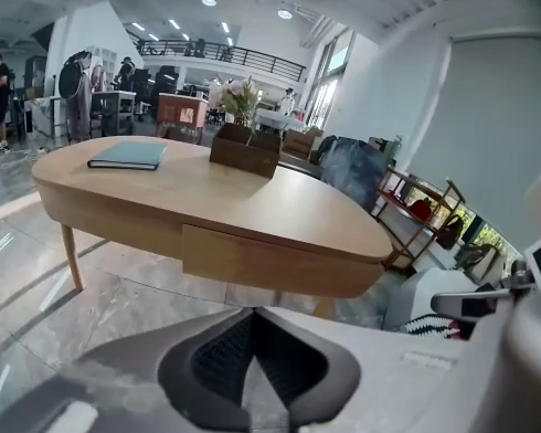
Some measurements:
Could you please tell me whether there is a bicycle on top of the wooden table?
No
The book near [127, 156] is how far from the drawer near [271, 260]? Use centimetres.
approximately 38.0 centimetres
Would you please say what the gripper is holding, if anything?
It isn't holding anything.
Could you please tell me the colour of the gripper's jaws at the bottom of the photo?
Black
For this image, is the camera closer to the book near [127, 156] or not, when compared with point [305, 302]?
yep
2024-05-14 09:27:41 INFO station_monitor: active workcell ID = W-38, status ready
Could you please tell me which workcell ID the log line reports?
W-38
